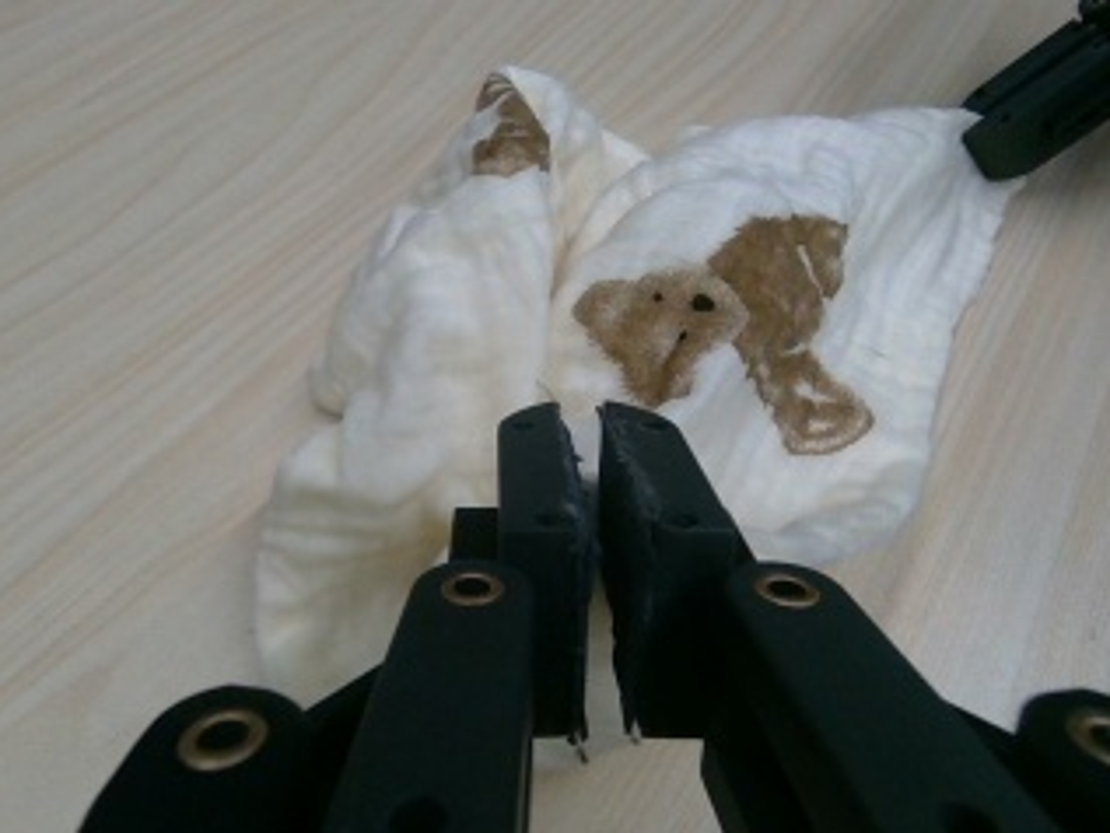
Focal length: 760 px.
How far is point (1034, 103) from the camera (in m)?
0.22
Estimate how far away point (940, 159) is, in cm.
22.2
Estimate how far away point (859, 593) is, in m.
0.17
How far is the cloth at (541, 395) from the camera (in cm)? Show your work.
Real size: about 15.2 cm
Opposite edges: (308, 373), (929, 432)
Size in pixels = sqrt((929 - 308)^2 + (432 - 373)^2) = 624 px
Distance from the camera = focal length * real size / size in pixels = 760 * 15.2 / 624 = 18.5 cm
